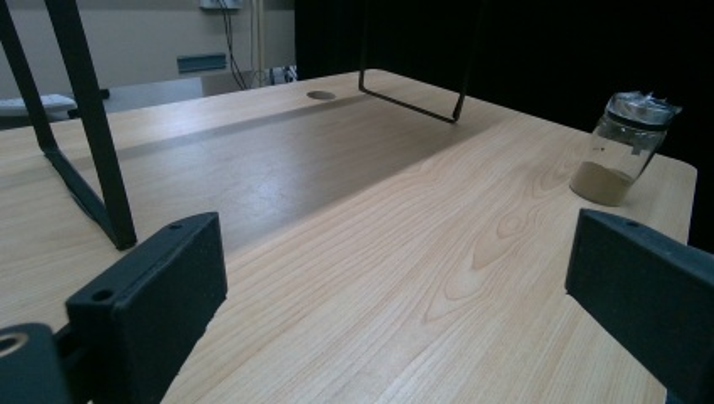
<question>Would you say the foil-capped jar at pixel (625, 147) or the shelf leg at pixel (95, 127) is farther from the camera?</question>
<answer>the foil-capped jar</answer>
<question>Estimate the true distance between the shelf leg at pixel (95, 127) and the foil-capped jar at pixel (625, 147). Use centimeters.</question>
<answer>46 cm</answer>
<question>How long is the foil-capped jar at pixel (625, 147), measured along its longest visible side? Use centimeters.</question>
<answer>12 cm</answer>
